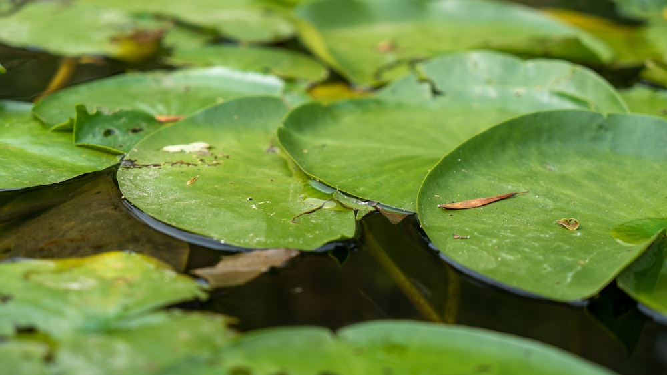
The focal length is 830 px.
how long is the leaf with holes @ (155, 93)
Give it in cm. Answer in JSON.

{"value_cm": 21.2}

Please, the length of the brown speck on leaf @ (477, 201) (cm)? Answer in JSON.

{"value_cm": 6.0}

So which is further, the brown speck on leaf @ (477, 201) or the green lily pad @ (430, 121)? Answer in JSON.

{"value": "green lily pad"}

